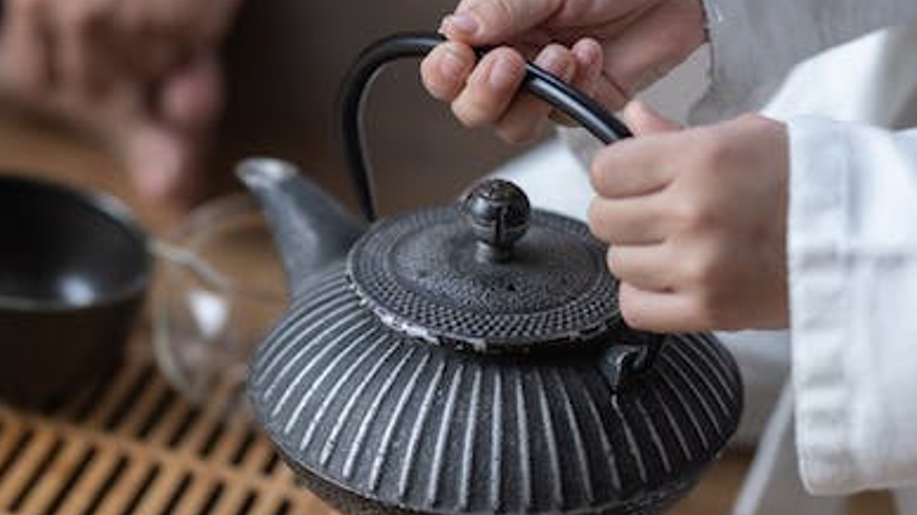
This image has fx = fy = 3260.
Q: How far off is the cast iron teapot at pixel (476, 362) from whoever took this picture in cm? Format: JSON
A: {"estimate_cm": 98.7}
Q: What would the textured teapot lid at pixel (488, 272) measure tip to tip in cm? Format: JSON
A: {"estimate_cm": 8.2}
Q: Give an estimate of the distance between the cast iron teapot at pixel (476, 362) and the dark ceramic bowl at pixel (12, 279). (Unit: cm) Format: JSON
A: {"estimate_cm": 34.0}
Q: Let me know the depth of the dark ceramic bowl at pixel (12, 279). (Unit: cm) Format: JSON
A: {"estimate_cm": 128.1}
Q: Report the depth value at the textured teapot lid at pixel (488, 272). (Unit: cm) Format: JSON
A: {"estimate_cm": 99.6}
